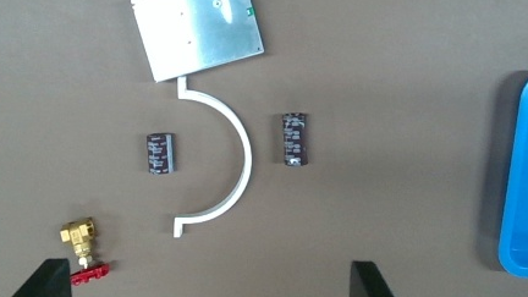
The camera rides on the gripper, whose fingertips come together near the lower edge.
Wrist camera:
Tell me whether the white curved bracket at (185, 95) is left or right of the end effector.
left
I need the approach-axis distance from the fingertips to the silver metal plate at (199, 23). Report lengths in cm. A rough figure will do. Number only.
38
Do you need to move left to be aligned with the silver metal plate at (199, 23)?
Yes
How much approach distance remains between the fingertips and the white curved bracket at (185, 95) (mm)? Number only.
402
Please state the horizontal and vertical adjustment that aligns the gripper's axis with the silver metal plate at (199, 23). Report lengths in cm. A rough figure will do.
left 4, up 12
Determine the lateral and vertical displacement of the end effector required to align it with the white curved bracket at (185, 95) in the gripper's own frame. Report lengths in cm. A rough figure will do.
left 6, up 4
